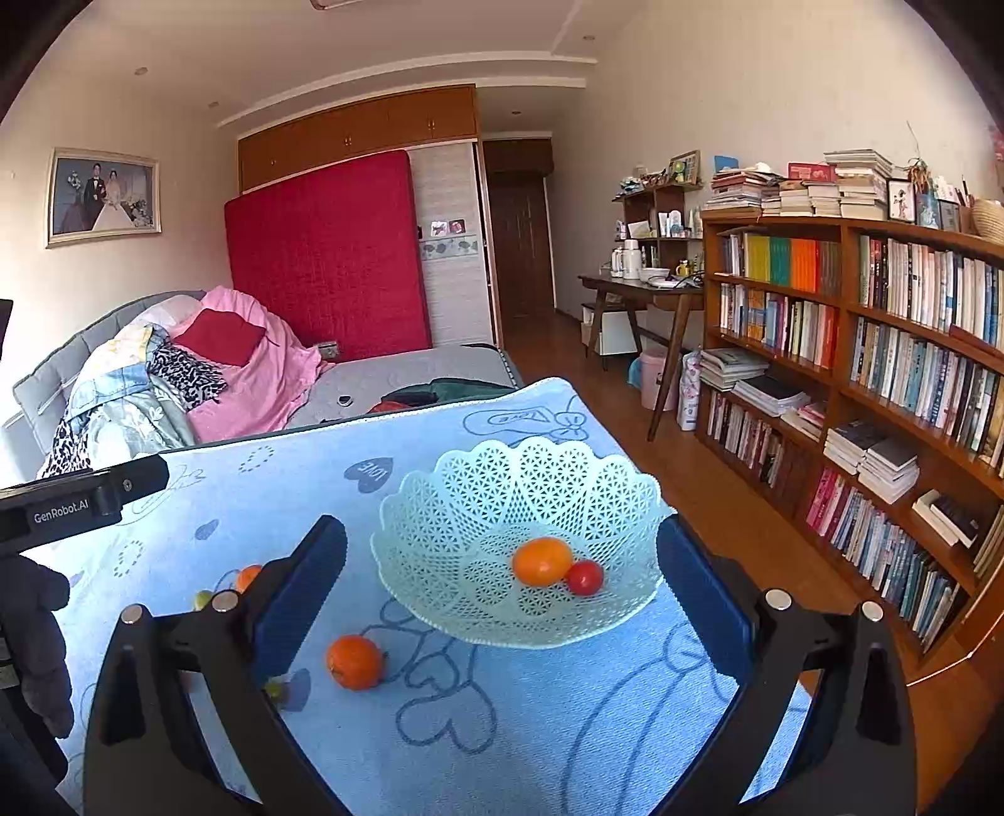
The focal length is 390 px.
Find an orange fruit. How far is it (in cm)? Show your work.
Pixel: (541, 562)
Edges: (512, 569), (572, 554)
Span in pixels = √((572 - 512)² + (569 - 554)²) = 62 px
Actual span ≈ 4.3 cm
Depth = focal length · actual span / span in pixels = 390 · 4.3 / 62 = 27.0 cm
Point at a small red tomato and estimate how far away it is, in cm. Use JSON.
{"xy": [583, 579], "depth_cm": 24.3}
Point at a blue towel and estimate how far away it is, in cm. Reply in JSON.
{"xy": [590, 726], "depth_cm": 15.8}
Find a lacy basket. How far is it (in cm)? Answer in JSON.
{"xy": [451, 531], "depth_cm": 31.4}
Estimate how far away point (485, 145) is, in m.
4.091
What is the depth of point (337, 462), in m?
0.463
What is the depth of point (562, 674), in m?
0.194
